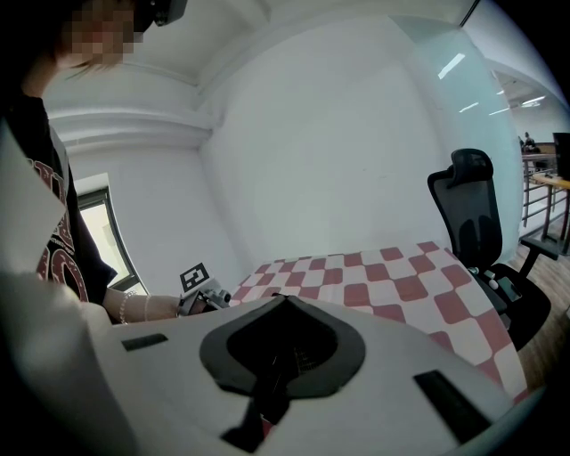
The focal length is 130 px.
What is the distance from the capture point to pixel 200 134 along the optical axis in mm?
1138

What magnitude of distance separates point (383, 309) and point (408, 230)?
0.880 m

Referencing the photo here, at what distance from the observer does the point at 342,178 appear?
882 mm

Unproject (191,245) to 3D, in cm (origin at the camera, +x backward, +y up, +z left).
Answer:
(-119.3, -17.0, 94.7)

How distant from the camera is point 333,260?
0.499 metres

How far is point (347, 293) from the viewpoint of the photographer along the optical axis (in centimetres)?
32.3

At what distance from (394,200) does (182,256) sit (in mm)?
1818

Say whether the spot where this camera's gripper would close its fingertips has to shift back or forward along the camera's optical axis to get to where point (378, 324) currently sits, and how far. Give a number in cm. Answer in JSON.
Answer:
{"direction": "back", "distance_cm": 5.2}

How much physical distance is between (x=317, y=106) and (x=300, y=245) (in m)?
1.130

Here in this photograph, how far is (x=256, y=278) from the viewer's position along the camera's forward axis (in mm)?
570

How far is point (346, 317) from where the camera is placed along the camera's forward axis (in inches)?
2.69

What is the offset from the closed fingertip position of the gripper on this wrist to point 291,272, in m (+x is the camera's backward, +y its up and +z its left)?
(-0.420, -0.122, -0.029)

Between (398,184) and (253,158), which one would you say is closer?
(398,184)

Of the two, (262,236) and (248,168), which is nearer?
(248,168)

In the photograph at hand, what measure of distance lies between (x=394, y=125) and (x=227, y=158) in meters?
1.462

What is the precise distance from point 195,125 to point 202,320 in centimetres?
170.1

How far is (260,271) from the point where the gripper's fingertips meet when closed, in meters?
0.554

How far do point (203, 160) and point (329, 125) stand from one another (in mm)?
1457

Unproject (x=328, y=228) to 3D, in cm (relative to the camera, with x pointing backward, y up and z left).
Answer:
(-104.6, 0.0, -33.5)

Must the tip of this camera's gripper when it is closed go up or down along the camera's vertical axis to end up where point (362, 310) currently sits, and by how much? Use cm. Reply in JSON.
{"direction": "down", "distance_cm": 13.5}

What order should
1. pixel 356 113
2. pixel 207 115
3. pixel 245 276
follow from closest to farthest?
1. pixel 356 113
2. pixel 207 115
3. pixel 245 276

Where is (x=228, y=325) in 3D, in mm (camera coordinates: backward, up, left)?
(-60, -52, 31)

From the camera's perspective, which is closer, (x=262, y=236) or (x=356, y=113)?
(x=356, y=113)

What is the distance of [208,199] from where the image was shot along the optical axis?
145.5cm

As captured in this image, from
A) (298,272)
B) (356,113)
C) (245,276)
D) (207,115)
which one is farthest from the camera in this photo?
(245,276)

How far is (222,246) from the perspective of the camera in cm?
149.8

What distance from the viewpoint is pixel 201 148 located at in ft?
4.438
